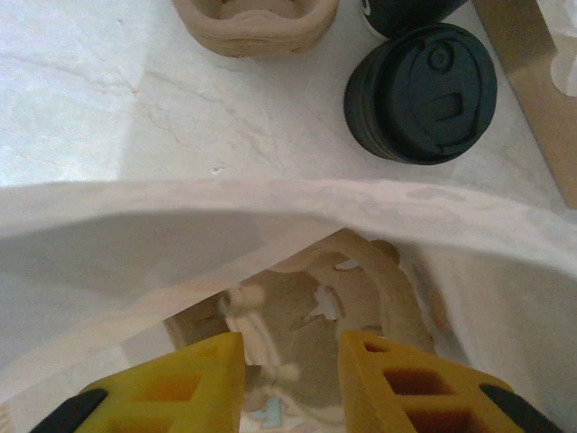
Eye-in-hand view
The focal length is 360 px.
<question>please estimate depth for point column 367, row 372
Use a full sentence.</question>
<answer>Relative to the camera, point column 367, row 372 sits at a depth of 6.8 cm.</answer>
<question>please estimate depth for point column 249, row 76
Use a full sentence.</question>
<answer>Relative to the camera, point column 249, row 76 sits at a depth of 27.9 cm.</answer>
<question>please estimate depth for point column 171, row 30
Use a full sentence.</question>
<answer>Relative to the camera, point column 171, row 30 sits at a depth of 27.6 cm.</answer>
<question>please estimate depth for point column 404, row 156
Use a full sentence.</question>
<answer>Relative to the camera, point column 404, row 156 sits at a depth of 23.2 cm.</answer>
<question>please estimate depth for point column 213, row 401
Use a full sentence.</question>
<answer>Relative to the camera, point column 213, row 401 sits at a depth of 6.1 cm.</answer>
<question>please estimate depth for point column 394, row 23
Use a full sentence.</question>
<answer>Relative to the camera, point column 394, row 23 sits at a depth of 24.3 cm.</answer>
